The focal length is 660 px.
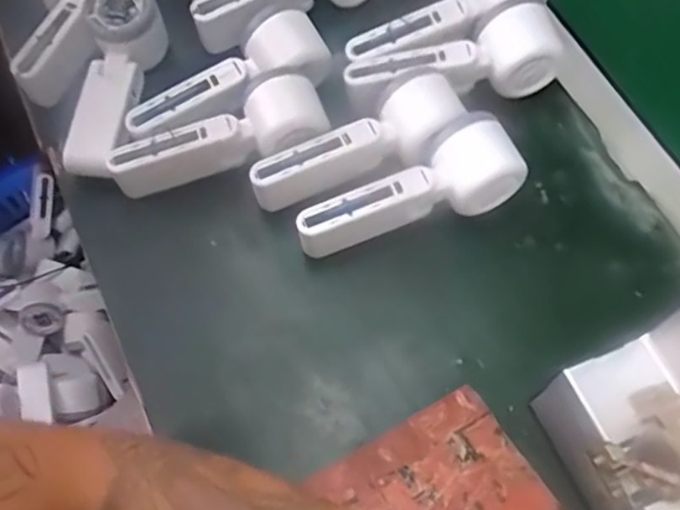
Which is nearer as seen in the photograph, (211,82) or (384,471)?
(384,471)

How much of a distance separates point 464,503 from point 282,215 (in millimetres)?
255

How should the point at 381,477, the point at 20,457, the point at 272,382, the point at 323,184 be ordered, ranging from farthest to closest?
the point at 323,184 > the point at 272,382 > the point at 381,477 > the point at 20,457

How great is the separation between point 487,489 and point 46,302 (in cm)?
65.6

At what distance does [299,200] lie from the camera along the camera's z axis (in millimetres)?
509

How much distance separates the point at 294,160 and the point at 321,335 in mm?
129

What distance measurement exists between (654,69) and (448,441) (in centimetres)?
103.5

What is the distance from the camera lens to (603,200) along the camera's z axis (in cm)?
50.7

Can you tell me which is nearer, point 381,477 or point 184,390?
point 381,477

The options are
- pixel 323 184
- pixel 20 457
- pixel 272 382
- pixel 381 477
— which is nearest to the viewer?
pixel 20 457

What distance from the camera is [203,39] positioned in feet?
1.812

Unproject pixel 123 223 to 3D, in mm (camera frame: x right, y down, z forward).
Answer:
(-163, -23, 493)

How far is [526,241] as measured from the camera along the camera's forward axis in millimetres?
498

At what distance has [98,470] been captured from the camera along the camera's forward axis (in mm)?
285

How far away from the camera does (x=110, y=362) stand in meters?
0.827

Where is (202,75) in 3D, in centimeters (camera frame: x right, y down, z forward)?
(-10.4, -13.3, 50.7)

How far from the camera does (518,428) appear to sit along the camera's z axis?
43.5 centimetres

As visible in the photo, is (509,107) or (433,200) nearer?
(433,200)

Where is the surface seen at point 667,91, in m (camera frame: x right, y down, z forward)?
(0.571, -0.279, 1.222)

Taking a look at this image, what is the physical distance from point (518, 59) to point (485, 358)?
22.2 cm

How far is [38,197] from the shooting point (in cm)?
87.1

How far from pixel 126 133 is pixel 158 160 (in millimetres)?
34

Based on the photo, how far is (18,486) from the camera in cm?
26.1
